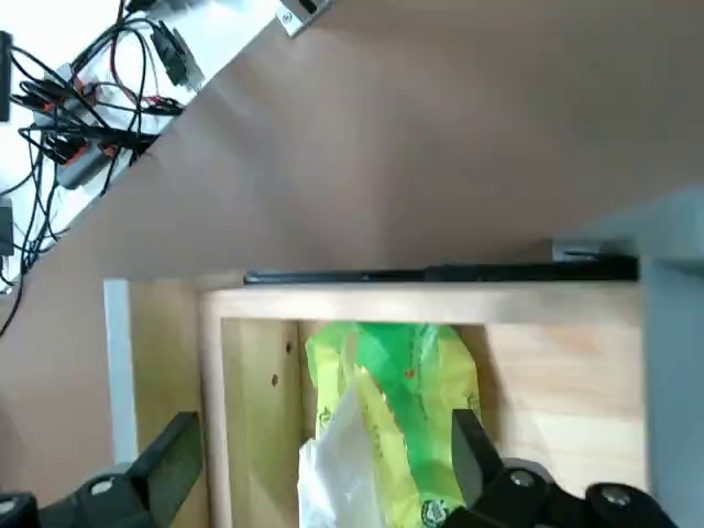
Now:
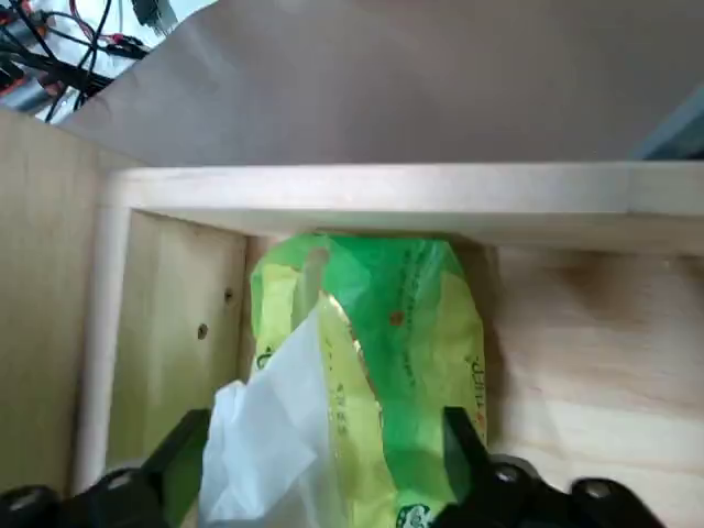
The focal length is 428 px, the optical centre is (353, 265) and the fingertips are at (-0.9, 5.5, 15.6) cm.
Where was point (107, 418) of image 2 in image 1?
[226, 457]
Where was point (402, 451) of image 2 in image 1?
[421, 465]
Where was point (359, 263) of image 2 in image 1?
[379, 341]
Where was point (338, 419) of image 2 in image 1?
[376, 449]
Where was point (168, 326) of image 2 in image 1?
[253, 384]
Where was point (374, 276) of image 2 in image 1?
[390, 349]
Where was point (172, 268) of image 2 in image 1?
[250, 344]
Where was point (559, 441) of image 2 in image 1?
[541, 441]
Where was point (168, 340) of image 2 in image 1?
[254, 394]
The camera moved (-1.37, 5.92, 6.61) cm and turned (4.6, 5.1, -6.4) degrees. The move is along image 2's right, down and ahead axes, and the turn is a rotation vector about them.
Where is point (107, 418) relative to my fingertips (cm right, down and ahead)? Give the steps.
Same point in image 1: (226, 457)
Lens distortion: small
With the camera's turn undone = (226, 457) rotated by (-4.6, -5.1, 6.4) degrees = (153, 488)
Parallax in y = 488 - 418 = 70 px
Pixels from centre = 488 - 265 = 223 px
Depth = (focal length * move down - pixels from centre * move ahead) / parallax = (428 * 5.92 - 223 * 6.61) / 70 = (2533.76 - 1474.03) / 70 = 1059.73 / 70 = 15.1 cm
Right of the camera ≈ -8.8 cm
Down from the camera ≈ 5.5 cm
From the fingertips = (right, down, depth) - fingertips = (-8.8, 5.5, 15.1) - (-0.9, 5.5, 15.6) = (-7.9, 0.0, -0.5) cm
Is that point where the fingertips would close? no
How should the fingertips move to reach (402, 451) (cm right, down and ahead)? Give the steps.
Same point in image 1: (421, 465)
Lens distortion: small
With the camera's turn undone = (421, 465) rotated by (-4.6, -5.1, 6.4) degrees = (359, 511)
Parallax in y = 511 - 451 = 60 px
Pixels from centre = 511 - 265 = 246 px
Depth = (focal length * move down - pixels from centre * move ahead) / parallax = (428 * 5.92 - 246 * 6.61) / 60 = (2533.76 - 1626.06) / 60 = 907.7 / 60 = 15.1 cm
Right of the camera = (x - centre x) * depth / focal length = (402 - 353) * 15.1 / 428 = 1.7 cm
Down from the camera = (y - centre y) * depth / focal length = (451 - 265) * 15.1 / 428 = 6.6 cm
From the fingertips = (right, down, depth) - fingertips = (1.7, 6.6, 15.1) - (-0.9, 5.5, 15.6) = (2.6, 1.1, -0.5) cm
Is that point where the fingertips would close? maybe
